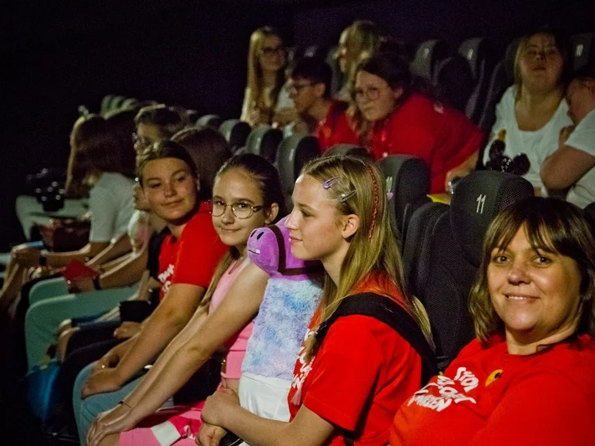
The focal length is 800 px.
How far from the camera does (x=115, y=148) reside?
3559mm

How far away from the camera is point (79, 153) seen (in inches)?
141

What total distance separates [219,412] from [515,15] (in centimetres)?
345

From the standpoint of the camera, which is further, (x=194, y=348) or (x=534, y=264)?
(x=194, y=348)

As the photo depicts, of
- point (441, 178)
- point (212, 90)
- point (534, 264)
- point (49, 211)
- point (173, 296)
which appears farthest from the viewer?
point (212, 90)

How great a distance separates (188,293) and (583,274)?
1.34 m

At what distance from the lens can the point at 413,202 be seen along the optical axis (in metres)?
2.13

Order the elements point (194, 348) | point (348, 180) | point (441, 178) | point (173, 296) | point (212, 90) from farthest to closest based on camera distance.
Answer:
point (212, 90) → point (441, 178) → point (173, 296) → point (194, 348) → point (348, 180)

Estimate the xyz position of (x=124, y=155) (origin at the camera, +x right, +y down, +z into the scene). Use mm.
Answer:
(-769, -301, 3560)

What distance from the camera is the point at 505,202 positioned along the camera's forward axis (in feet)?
5.56

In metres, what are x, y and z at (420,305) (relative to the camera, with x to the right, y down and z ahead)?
(0.25, 0.17, 1.60)

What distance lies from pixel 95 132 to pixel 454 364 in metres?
2.51

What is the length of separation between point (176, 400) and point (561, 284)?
54.3 inches

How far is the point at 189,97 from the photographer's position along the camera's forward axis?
691 cm

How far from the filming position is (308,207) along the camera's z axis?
1.60m

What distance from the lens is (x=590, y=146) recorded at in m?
2.68

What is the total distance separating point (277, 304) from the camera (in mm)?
1803

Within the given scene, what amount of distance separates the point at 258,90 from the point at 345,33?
959 millimetres

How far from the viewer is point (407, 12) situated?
203 inches

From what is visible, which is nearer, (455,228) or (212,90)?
(455,228)

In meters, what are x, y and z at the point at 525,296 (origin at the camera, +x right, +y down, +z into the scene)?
(0.37, 0.12, 1.28)

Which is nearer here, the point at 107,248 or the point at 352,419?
the point at 352,419

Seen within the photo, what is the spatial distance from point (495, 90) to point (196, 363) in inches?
88.5
